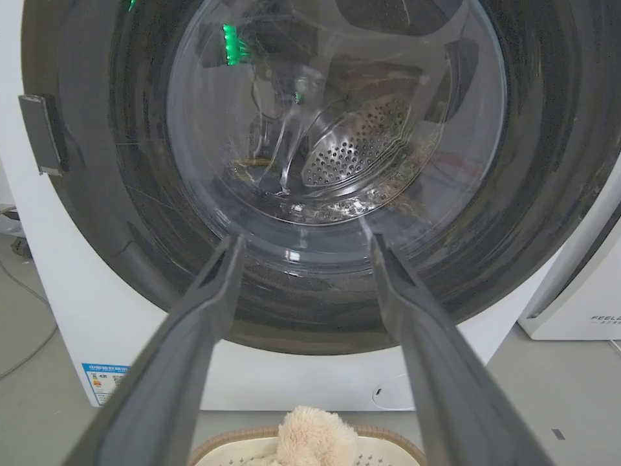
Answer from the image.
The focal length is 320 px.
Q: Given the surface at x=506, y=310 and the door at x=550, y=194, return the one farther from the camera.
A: The surface at x=506, y=310.
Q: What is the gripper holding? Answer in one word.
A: Nothing
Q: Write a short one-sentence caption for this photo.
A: A robot gripper faces the closed round door of a front-loading washing machine.
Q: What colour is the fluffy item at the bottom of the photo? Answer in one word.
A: Beige
